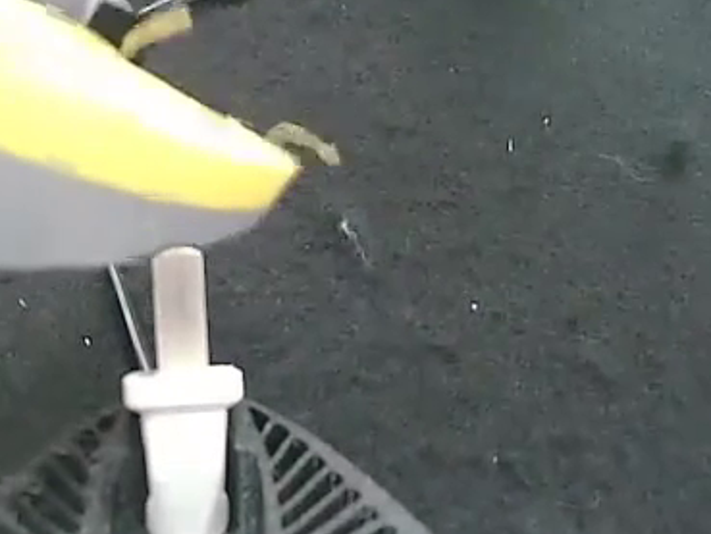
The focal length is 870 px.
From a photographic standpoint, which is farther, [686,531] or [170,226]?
[686,531]

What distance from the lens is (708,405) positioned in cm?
25.4

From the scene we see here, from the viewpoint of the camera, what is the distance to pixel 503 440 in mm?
225

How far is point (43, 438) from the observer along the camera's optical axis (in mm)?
186

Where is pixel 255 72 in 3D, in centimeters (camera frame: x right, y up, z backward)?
(-3.1, 5.9, -26.8)

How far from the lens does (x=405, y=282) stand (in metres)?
0.24

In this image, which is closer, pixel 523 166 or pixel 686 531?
pixel 686 531

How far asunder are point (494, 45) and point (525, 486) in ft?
0.52

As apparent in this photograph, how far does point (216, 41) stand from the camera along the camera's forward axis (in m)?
0.27

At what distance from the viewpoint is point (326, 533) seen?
0.325ft

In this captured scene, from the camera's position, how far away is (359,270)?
239 millimetres

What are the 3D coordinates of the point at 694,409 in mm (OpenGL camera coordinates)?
(92, -39, -251)

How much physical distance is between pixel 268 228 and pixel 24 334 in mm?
72

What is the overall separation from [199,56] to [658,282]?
0.15m

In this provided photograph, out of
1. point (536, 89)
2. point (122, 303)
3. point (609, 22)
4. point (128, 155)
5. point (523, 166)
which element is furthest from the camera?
point (609, 22)

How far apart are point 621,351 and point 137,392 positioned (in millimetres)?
173

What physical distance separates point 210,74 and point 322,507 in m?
0.18

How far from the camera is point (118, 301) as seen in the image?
21.0cm

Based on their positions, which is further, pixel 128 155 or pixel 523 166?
pixel 523 166

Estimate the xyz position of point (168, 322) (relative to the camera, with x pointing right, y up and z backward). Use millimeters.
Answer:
(-26, -8, -119)

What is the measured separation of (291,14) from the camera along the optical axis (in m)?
0.29

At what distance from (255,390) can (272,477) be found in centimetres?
10.1

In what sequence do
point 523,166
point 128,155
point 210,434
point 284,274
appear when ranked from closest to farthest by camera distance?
point 128,155
point 210,434
point 284,274
point 523,166
